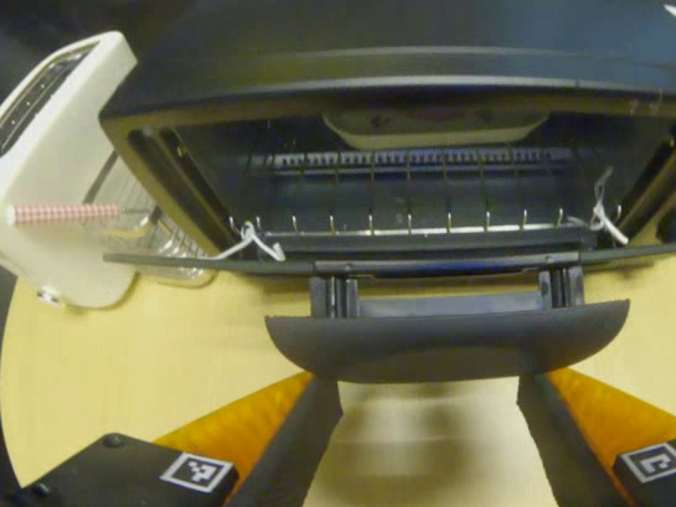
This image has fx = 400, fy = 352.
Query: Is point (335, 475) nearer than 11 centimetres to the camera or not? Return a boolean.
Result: False
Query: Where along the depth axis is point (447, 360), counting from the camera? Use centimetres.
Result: 10.9
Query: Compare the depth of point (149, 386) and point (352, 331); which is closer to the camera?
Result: point (352, 331)
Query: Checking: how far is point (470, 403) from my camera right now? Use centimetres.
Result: 22.9
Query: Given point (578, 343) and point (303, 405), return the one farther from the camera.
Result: point (303, 405)
